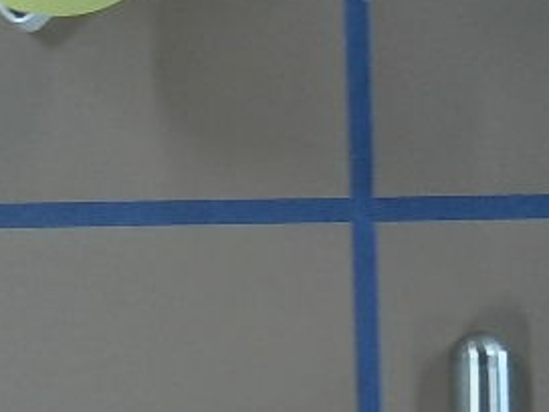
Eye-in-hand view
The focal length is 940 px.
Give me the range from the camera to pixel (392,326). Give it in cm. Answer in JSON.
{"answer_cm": 37.1}

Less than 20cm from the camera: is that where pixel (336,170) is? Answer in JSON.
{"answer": false}

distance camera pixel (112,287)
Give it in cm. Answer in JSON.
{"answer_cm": 37.6}

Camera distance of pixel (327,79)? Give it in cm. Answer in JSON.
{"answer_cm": 38.0}

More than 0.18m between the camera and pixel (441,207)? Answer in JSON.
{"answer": true}

